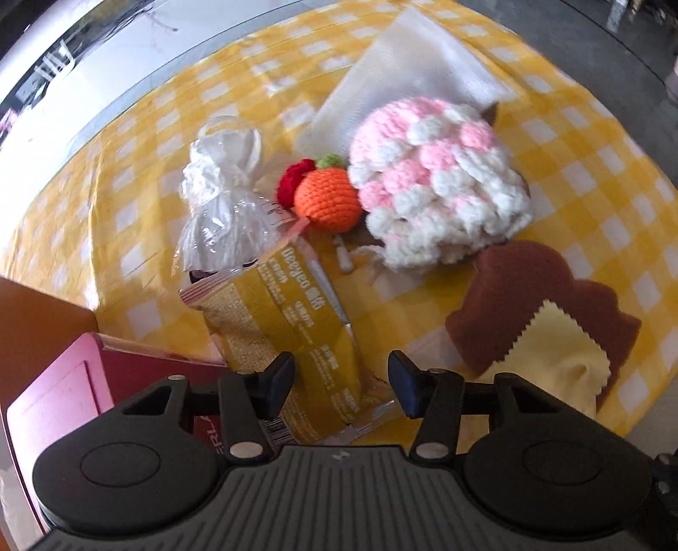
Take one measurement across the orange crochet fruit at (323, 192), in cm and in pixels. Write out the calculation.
True size: about 3.8 cm
Edges: (316, 170), (336, 233)
Size in the image = sqrt((336 - 316)^2 + (233 - 170)^2) = 66 px
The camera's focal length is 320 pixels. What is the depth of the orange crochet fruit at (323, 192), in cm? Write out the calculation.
Depth = focal length * true size / size in the image = 320 * 3.8 / 66 = 18.4 cm
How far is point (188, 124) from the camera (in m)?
0.272
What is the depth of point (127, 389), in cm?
10.0
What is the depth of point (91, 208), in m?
0.261
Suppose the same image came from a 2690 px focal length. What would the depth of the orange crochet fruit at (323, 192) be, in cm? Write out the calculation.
Depth = focal length * true size / size in the image = 2690 * 3.8 / 66 = 154.9 cm
